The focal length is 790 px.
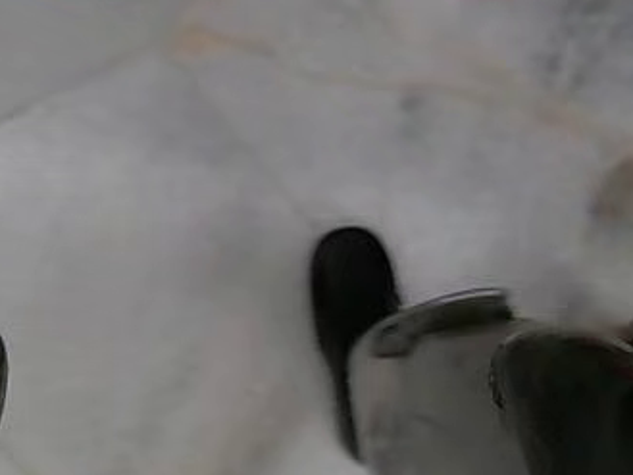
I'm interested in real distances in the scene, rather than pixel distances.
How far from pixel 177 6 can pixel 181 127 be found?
0.308ft

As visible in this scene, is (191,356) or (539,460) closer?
(539,460)

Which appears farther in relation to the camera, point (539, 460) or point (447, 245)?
point (447, 245)

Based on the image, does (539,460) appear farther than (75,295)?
No

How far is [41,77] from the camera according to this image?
0.612 meters

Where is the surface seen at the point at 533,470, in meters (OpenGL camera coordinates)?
(0.026, -0.028, -0.097)

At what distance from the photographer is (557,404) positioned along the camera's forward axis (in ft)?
0.298

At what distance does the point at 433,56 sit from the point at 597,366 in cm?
58.1

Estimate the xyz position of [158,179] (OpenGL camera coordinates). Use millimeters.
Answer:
(-126, 46, -623)

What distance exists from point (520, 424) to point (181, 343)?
1.786 ft

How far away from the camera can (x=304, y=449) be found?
2.087 ft

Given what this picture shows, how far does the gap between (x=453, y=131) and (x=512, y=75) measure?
6.2 centimetres

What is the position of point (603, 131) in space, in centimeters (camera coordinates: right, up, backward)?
(22.3, 8.1, -66.3)

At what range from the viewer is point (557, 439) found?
0.294ft

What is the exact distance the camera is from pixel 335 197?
0.640 m

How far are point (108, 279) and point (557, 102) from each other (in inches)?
15.01

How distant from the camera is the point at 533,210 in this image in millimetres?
659

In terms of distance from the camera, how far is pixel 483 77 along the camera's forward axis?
0.651 m

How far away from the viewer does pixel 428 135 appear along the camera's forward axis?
25.50 inches

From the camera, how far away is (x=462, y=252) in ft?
2.145

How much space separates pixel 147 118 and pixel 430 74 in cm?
22.5
